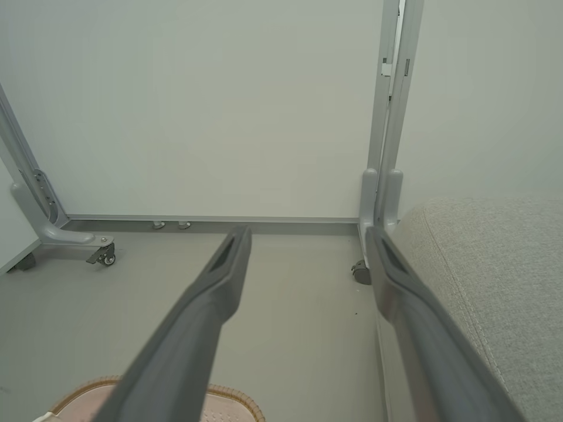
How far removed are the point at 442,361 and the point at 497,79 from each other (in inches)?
30.82

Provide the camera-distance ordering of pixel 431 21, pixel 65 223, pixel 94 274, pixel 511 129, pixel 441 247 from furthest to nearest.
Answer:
pixel 65 223 > pixel 94 274 > pixel 511 129 > pixel 431 21 > pixel 441 247

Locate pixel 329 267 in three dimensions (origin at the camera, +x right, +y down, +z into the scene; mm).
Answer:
(132, 154, 782)

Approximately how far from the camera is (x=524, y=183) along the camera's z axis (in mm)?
720

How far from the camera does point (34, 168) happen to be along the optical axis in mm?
847

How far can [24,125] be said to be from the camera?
795 millimetres

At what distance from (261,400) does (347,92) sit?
0.665m

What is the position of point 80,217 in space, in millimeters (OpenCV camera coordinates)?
(-649, 22, 951)

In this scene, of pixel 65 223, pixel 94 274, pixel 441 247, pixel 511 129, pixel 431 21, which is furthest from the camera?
pixel 65 223

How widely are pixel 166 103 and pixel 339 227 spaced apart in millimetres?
603

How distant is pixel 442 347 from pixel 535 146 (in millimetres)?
873

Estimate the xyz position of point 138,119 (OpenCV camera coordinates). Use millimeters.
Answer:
(-368, -237, 755)

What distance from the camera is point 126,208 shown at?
910 millimetres

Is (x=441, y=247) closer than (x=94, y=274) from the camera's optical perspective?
Yes

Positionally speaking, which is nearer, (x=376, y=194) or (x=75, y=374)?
(x=75, y=374)

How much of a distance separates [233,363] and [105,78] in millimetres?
721

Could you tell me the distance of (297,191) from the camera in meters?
0.819

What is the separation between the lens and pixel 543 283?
0.248m

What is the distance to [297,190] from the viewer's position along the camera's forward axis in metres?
0.817

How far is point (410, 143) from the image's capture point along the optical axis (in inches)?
27.84

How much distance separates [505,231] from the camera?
0.317m

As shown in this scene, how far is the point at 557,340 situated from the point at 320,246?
66.1 centimetres

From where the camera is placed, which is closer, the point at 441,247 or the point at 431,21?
the point at 441,247
